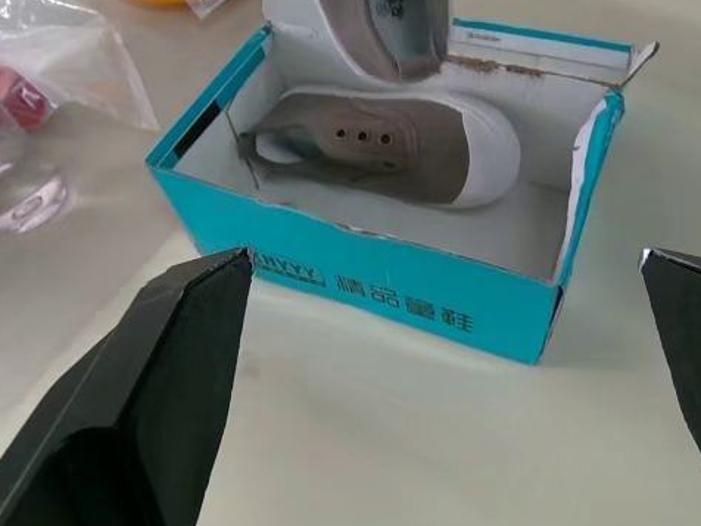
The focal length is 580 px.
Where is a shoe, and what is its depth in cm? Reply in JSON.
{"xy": [423, 148], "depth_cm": 30.3}
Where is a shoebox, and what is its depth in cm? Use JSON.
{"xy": [479, 277], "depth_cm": 24.8}
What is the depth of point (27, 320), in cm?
36.3
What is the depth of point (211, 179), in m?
0.345
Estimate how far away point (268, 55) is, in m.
0.362
